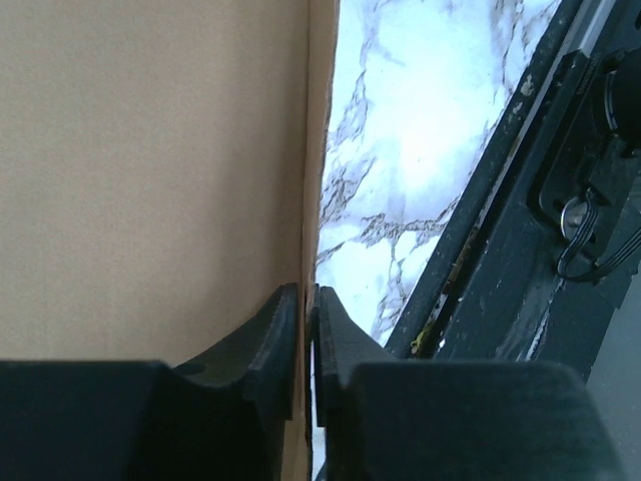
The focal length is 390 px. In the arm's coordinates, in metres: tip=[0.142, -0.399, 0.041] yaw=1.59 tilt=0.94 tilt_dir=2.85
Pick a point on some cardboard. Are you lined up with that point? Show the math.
Cardboard: pixel (158, 137)
Where the gripper would land, going straight down: (284, 288)
Gap right in the image ≈ -0.052 m
Gap up in the image ≈ 0.061 m
Image right, in the arm's axes = (cos(yaw), sin(yaw)) = (cos(1.59), sin(1.59)) = (-0.019, 1.000)
Image up, in the arm's axes = (-sin(yaw), cos(yaw)) = (-1.000, -0.019)
Move = gap right × image right + gap up × image up = -0.052 × (-0.019, 1.000) + 0.061 × (-1.000, -0.019) = (-0.060, -0.053) m
Goal = tip + move = (0.142, -0.399) + (-0.060, -0.053) = (0.082, -0.452) m
Distance to move = √((-0.060)² + (-0.053)²) = 0.080 m
Lined up (within 0.02 m)? 0.080 ≥ 0.02, so no
